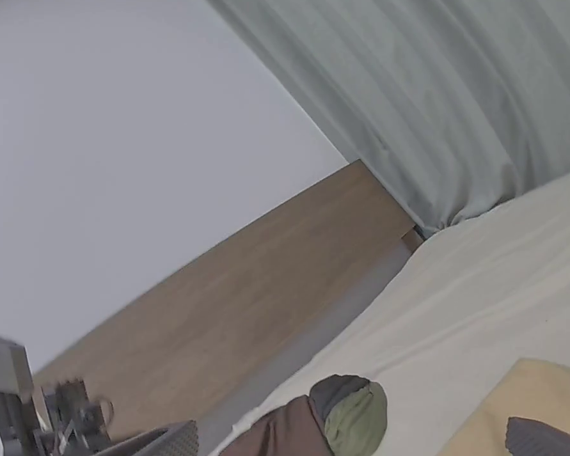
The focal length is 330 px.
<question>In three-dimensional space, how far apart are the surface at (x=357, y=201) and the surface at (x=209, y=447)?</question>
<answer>They're about 104.4 centimeters apart.</answer>
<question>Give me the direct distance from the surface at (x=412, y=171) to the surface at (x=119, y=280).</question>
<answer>I get 114.1 centimeters.</answer>
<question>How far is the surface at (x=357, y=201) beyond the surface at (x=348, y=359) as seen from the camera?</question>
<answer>Approximately 59.4 centimeters.</answer>
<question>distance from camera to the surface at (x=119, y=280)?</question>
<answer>The depth is 102.3 centimeters.</answer>
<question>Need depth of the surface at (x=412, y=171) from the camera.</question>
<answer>The surface at (x=412, y=171) sits about 127.9 centimeters away.</answer>
